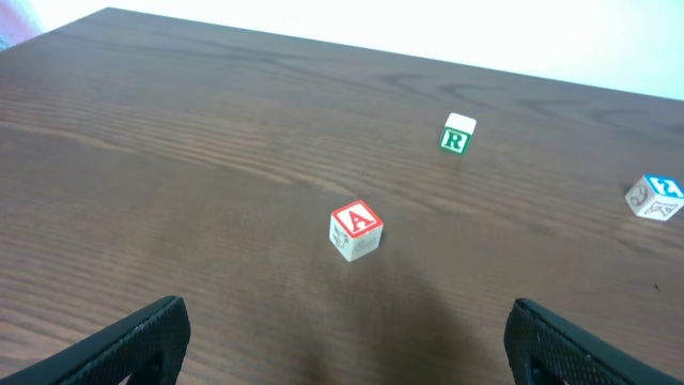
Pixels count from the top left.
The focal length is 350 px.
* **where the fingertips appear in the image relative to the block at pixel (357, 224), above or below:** below
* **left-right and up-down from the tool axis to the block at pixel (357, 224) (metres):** right: 0.010, down: 0.064
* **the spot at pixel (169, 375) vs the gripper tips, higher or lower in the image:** lower
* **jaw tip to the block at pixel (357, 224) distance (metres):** 0.167
